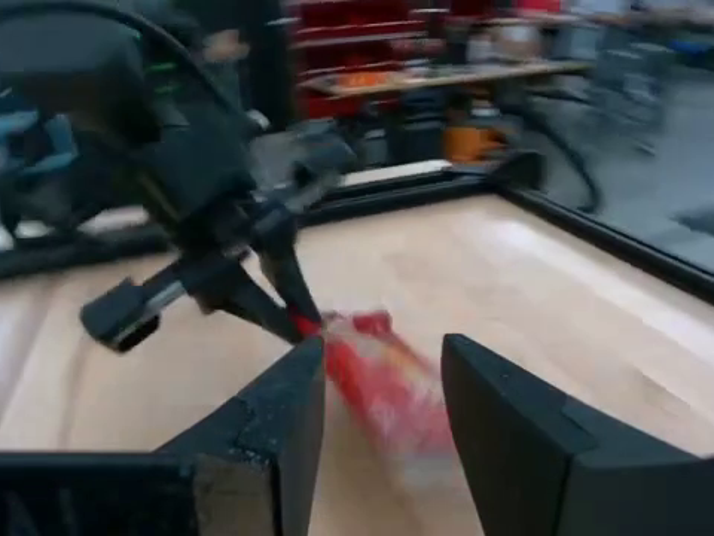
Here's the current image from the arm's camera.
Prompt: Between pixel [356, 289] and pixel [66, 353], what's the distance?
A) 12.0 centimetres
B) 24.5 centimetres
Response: B)

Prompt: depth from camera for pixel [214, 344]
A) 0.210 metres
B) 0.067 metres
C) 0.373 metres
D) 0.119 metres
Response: C)

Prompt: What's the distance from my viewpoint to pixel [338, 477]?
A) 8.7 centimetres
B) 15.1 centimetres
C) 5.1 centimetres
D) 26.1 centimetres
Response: D)

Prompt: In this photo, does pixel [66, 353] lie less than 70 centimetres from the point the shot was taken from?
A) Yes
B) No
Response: A)

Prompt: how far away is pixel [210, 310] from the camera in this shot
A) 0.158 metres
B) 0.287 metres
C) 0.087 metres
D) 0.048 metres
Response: B)

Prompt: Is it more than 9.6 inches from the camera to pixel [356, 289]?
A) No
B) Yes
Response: B)

